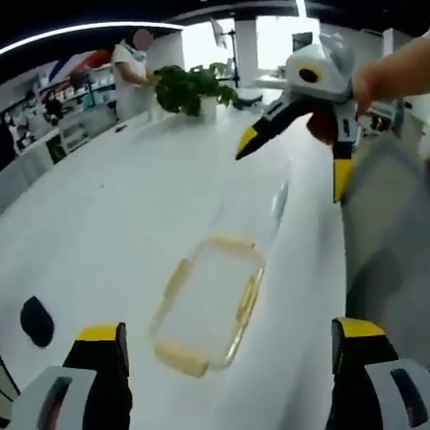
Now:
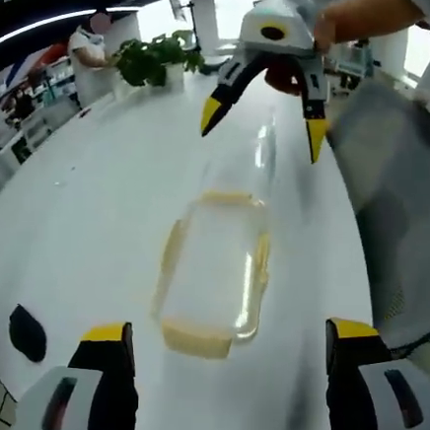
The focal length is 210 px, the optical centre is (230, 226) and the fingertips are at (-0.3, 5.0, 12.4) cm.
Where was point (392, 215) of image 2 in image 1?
[386, 271]
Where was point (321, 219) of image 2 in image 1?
[313, 277]
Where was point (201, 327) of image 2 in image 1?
[187, 349]
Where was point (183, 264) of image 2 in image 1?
[183, 296]
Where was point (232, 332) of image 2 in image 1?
[210, 358]
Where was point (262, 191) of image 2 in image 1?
[265, 242]
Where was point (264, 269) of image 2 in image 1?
[248, 312]
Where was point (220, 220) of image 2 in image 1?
[221, 263]
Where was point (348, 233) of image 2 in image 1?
[335, 294]
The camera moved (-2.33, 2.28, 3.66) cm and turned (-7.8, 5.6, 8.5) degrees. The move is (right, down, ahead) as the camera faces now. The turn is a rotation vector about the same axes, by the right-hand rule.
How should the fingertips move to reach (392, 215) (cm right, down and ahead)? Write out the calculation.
Same point in image 1: (386, 271)
Lens distortion: too large to triangulate
Depth by eye ≈ 21.8 cm
Right of the camera ≈ 21.6 cm
Down from the camera ≈ -1.5 cm
From the fingertips = (right, down, depth) - fingertips = (21.6, -1.5, 21.8) - (-0.3, 5.0, 12.4) = (21.9, -6.5, 9.4) cm
Between the fingers? no
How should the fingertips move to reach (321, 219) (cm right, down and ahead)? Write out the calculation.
Same point in image 1: (313, 277)
Lens distortion: small
Without the rotation = (313, 277) rotated by (7.8, -5.6, -8.5) degrees = (293, 236)
Shift in x = 293 - 321 = -28 px
Pixels from centre = 293 - 230 = 63 px
Depth = (focal length * move right - pixels from centre * move ahead) / shift = (210 * (-2.33) - 63 * 3.66) / (-28) = (-489.3 - 230.58) / (-28) = -719.88 / (-28) = 25.7 cm
Right of the camera ≈ 11.9 cm
Down from the camera ≈ -0.9 cm
From the fingertips = (right, down, depth) - fingertips = (11.9, -0.9, 25.7) - (-0.3, 5.0, 12.4) = (12.2, -5.9, 13.3) cm
Between the fingers? no
